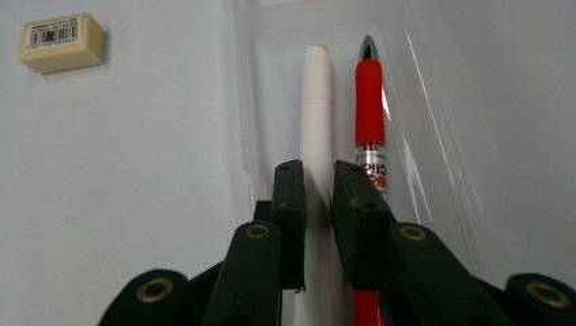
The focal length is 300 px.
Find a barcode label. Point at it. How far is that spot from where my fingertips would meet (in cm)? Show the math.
Where the fingertips would meet: pixel (310, 180), depth ≈ 11.2 cm
Barcode label: pixel (50, 34), depth ≈ 14.1 cm
Ahead = object depth - fingertip depth = 14.1 - 11.2 = 2.9 cm
Right of the fingertips ≈ -12.2 cm
Down from the fingertips ≈ -6.8 cm
Straight-line distance = sqrt(ahead^2 + right^2 + down^2) = sqrt(2.9^2 + (-12.2)^2 + (-6.8)^2) = 14.3 cm
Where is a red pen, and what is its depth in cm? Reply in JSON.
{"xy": [371, 135], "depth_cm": 11.5}
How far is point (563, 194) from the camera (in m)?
0.115
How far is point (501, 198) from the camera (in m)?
0.116
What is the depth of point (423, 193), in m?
0.119
